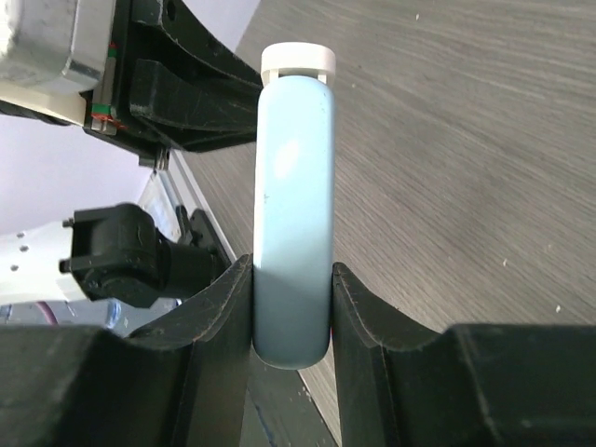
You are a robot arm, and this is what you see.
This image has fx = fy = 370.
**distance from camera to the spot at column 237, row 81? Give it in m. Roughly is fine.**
Depth: 0.19 m.

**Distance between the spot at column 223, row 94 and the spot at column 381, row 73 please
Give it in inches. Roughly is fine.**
Estimated: 7 in.

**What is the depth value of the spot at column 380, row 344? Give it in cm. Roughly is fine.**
Close to 6 cm.

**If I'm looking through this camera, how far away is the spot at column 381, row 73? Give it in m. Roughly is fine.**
That's 0.31 m.

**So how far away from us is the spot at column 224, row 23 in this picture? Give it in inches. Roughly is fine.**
That's 21 in.

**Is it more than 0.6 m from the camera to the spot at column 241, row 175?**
No

